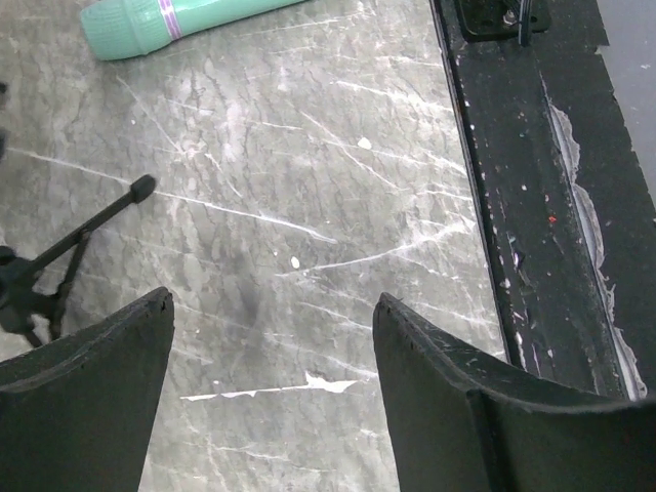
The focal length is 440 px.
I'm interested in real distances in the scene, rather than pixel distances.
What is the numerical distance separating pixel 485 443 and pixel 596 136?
0.35 m

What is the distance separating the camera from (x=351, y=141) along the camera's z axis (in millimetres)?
341

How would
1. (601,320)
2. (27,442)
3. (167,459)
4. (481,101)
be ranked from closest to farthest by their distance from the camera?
1. (27,442)
2. (167,459)
3. (601,320)
4. (481,101)

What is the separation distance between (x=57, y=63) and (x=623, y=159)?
450 millimetres

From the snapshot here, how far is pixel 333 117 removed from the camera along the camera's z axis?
1.135 feet

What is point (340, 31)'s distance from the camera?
36.9 cm

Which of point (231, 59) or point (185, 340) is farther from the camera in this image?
point (231, 59)

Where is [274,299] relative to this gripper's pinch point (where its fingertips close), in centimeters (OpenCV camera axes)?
(-1.9, 1.9, 15.7)

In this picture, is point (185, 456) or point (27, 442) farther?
point (185, 456)

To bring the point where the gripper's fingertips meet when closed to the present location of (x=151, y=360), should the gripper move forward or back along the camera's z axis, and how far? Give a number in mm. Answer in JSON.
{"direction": "back", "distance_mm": 28}

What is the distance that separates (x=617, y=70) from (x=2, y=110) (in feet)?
1.61

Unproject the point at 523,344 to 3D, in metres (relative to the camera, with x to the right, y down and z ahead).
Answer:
(0.129, 0.066, 0.304)

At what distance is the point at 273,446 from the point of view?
0.28 meters

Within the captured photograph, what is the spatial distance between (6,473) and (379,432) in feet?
0.84

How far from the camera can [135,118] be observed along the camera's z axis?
0.34m

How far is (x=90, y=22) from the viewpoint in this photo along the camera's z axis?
316 millimetres

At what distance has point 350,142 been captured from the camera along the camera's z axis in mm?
341

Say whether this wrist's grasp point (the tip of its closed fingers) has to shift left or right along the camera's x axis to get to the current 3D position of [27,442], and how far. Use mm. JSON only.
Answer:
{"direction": "left", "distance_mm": 27}

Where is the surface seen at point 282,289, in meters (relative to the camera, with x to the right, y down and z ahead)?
(-0.032, 0.030, 0.307)

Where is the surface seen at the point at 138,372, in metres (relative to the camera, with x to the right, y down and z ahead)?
(-0.049, 0.033, 0.110)

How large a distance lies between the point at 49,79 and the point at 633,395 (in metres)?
0.48

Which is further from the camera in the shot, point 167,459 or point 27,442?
point 167,459

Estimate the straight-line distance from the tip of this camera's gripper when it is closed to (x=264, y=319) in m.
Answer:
0.16

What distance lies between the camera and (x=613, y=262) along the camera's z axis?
31.8 centimetres

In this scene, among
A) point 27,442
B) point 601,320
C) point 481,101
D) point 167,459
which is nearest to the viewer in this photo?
point 27,442

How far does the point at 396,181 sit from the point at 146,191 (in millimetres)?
186

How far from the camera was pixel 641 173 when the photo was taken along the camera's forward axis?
0.34m
